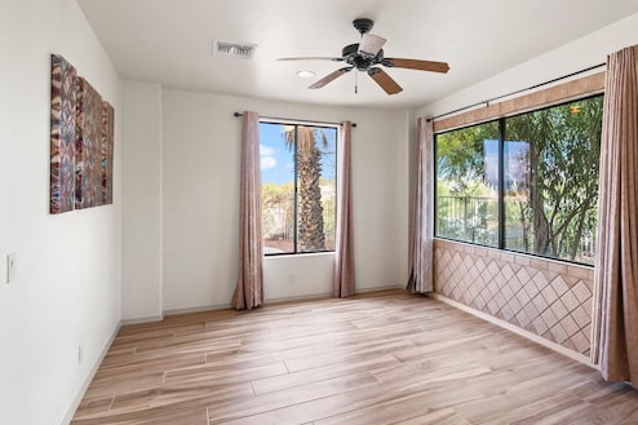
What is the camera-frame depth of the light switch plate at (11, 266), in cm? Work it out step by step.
Opposite edges: (10, 252), (10, 283)
Physical size parallel to the image plane ~ 12.7 cm
Apparent size = 283 - 252 = 31 px
Focal length ~ 380 px
Depth = focal length * physical size / apparent size = 380 * 12.7 / 31 = 155.7 cm
